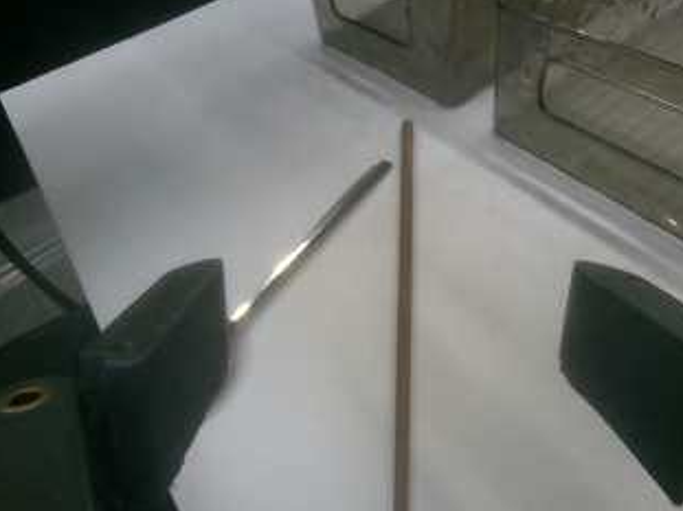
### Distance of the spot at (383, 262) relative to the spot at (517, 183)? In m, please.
0.087 meters

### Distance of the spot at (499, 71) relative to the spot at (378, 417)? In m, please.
0.186 meters

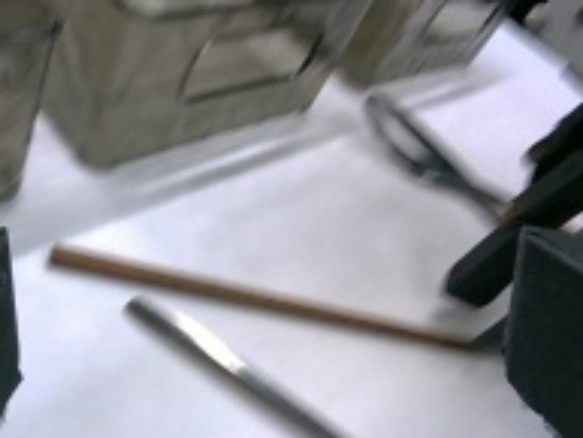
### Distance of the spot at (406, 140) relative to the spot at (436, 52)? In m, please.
0.084 meters

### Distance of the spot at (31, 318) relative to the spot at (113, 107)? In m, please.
0.085 meters

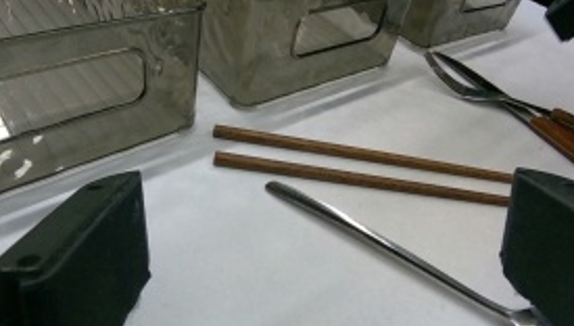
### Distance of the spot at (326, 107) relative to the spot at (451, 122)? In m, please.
0.092 meters

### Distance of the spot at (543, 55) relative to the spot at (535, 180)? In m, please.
0.421 meters

